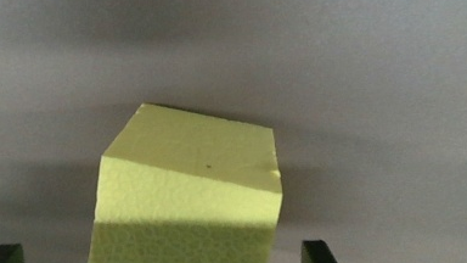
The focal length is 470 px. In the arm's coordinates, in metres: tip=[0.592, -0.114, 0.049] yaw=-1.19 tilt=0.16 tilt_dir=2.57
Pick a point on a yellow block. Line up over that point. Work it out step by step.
Yellow block: at (190, 183)
Where the gripper would land: (163, 247)
Error right in the picture ~ 0.009 m
Error up in the picture ~ 0.026 m
Picture right, in the arm's axes = (cos(yaw), sin(yaw)) = (cos(-1.19), sin(-1.19)) = (0.372, -0.928)
Picture up, in the arm's axes = (-sin(yaw), cos(yaw)) = (0.928, 0.372)
Move = error right * picture right + error up * picture up = 0.009 * (0.372, -0.928) + 0.026 * (0.928, 0.372) = (0.027, 0.001) m
Target = tip + move = (0.592, -0.114) + (0.027, 0.001) = (0.619, -0.113) m
Distance to move = sqrt(0.027**2 + 0.001**2) = 0.027 m
Lined up already (within 0.02 m)? 0.027 >= 0.02, so no
